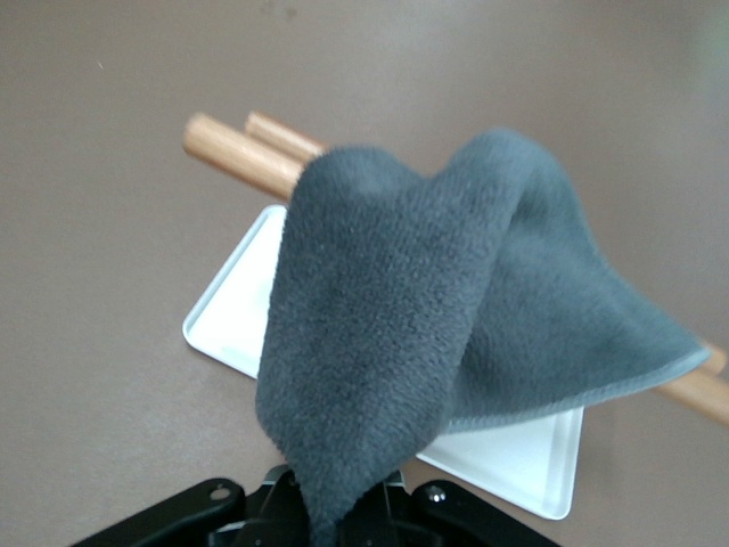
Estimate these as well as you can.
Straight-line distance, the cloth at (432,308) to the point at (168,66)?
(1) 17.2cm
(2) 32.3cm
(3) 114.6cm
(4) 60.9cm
2
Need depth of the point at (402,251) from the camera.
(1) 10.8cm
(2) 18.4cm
1
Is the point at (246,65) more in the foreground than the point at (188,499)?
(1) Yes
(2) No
2
